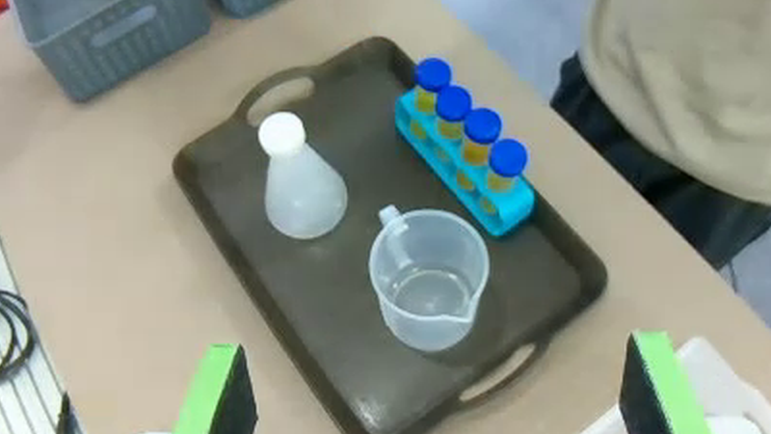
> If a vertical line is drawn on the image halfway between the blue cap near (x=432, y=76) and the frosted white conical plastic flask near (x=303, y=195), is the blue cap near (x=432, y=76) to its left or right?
Right
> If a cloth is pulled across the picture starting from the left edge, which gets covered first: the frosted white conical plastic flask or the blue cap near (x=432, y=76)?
The frosted white conical plastic flask
